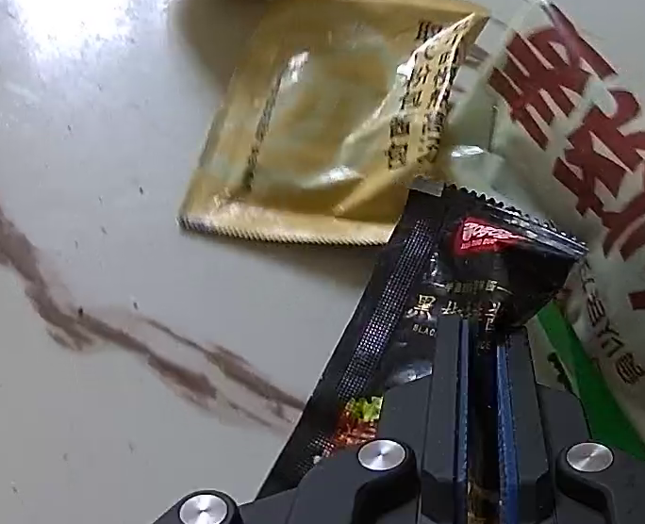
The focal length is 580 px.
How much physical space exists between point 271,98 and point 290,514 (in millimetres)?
187

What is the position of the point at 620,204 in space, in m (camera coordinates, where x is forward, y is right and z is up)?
(0.138, 0.074, 0.014)

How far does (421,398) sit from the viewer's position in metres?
0.098

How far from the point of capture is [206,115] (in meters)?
0.245

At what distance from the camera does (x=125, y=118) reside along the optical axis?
0.788 feet

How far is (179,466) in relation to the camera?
0.576ft

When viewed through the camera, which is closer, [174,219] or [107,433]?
[107,433]

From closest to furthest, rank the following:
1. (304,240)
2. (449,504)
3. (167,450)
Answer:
(449,504) → (167,450) → (304,240)

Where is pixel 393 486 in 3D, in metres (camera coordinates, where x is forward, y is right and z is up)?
(0.079, 0.008, -0.031)

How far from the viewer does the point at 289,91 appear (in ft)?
0.764

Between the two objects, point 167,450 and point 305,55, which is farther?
point 305,55

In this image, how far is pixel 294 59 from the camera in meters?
0.242

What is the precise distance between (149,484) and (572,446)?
13.5cm

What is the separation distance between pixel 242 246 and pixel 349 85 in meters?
0.073

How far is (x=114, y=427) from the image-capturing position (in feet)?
0.588

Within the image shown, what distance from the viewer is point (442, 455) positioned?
0.276 ft

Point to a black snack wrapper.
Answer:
[467,279]

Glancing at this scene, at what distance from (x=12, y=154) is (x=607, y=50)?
0.317 metres

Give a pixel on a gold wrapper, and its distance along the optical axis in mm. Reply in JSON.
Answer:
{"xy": [325, 119], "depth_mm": 222}
